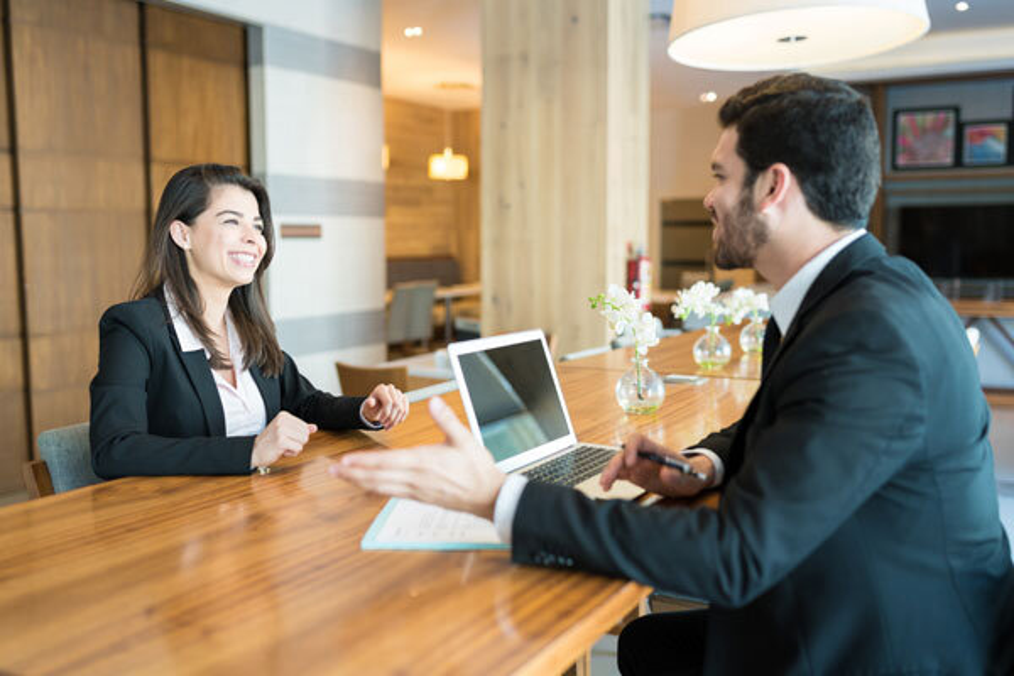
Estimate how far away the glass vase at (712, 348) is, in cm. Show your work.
Edge pixels: (712, 325), (712, 370)
Physical span ≈ 16.7 cm
Span in pixels = 370 − 325 = 45 px
Focal length ≈ 860 px
Depth = focal length × physical span ÷ span in pixels = 860 × 16.7 ÷ 45 = 319.2 cm
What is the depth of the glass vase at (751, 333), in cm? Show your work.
Edge pixels: (754, 316), (748, 354)
Physical span ≈ 16.1 cm
Span in pixels = √((754 − 748)² + (354 − 316)²) = 38 px
Depth = focal length × physical span ÷ span in pixels = 860 × 16.1 ÷ 38 = 364.4 cm
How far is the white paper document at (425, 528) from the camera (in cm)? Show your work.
Edge pixels: (360, 544), (507, 545)
Physical span ≈ 21.9 cm
Span in pixels = √((507 − 360)² + (545 − 544)²) = 147 px
Depth = focal length × physical span ÷ span in pixels = 860 × 21.9 ÷ 147 = 128.1 cm
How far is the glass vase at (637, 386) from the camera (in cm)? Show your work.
Edge pixels: (640, 357), (640, 414)
Physical span ≈ 15.0 cm
Span in pixels = 414 − 357 = 57 px
Depth = focal length × physical span ÷ span in pixels = 860 × 15.0 ÷ 57 = 226.3 cm
